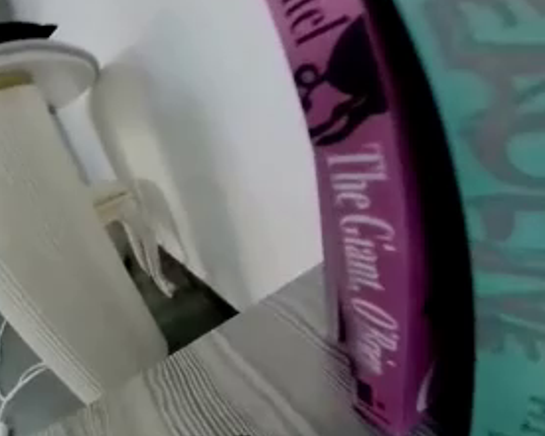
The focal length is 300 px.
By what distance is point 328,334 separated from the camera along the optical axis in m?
0.192

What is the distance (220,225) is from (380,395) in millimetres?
524

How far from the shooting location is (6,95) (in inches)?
13.82

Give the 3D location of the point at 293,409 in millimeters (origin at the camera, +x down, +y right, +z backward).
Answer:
(105, 15, -145)

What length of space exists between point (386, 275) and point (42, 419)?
3.274 feet

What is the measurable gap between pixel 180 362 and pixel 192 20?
0.426 m

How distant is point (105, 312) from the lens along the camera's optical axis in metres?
0.518

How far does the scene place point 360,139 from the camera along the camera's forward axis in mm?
84

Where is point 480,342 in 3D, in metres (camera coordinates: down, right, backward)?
(0.028, 0.054, -0.065)

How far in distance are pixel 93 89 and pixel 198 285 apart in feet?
2.582

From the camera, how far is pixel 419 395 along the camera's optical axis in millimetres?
114

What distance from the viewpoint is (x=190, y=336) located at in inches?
31.35

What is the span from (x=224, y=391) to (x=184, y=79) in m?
0.466

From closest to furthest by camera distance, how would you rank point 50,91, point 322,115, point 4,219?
point 322,115, point 4,219, point 50,91

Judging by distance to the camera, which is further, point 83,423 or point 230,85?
point 230,85

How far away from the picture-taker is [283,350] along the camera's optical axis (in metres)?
0.185

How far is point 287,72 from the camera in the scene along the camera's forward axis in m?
0.310

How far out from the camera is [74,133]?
1.467 metres

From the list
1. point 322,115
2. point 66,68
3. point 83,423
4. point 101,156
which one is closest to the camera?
point 322,115

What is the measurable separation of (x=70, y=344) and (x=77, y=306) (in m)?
0.085

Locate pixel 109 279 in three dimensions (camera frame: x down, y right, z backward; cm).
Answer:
(11.4, -33.0, -53.8)

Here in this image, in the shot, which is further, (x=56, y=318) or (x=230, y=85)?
(x=56, y=318)

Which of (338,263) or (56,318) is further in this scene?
(56,318)
